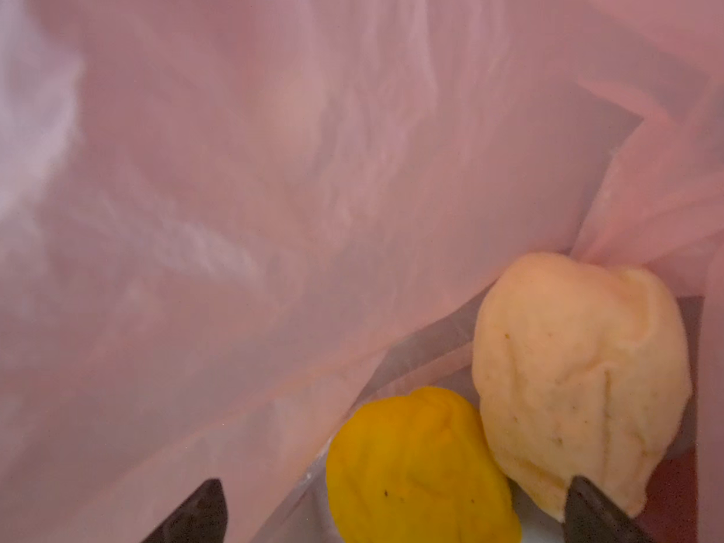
which one closer to camera, the point at (341,448) or the point at (504,350)?

The point at (504,350), I think.

Along the viewing direction, how far away is the yellow lemon at (417,503)? In meters, please. Roughly is fine.

Approximately 0.14m.

Given 0.06m, is the point at (662,351) nearer the camera than that?

No

Let me check the distance from the yellow lemon at (417,503) to the point at (534,526). In meters, please. Roughly is fine.

0.05m or so.

Report the point-to-point distance between the point at (402,446) and the point at (662,351). In meters, please. Roughly is fine.

Roughly 0.09m in a straight line.

How far does the camera sit from the point at (402,446)? In meters, please. Roughly is fine.

0.15m, roughly.

Guess how far the point at (351,423) is from the lens. In meters, please. Roughly is fine.

0.16m or so.

Report the depth value at the point at (534,526). In meters, please. Roughly is fine.

Close to 0.15m.

